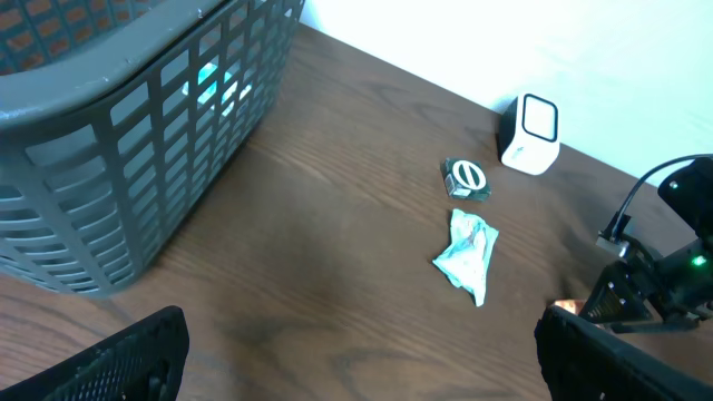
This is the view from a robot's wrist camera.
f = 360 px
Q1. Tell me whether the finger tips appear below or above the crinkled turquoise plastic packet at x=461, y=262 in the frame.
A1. below

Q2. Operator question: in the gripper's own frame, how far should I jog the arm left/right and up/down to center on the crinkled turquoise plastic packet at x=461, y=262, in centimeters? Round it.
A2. 13 right, then 19 down

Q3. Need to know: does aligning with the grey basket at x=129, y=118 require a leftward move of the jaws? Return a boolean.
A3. true

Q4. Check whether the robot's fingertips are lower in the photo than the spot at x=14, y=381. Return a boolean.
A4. false

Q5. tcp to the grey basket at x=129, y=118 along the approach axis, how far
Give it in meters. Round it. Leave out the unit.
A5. 0.11

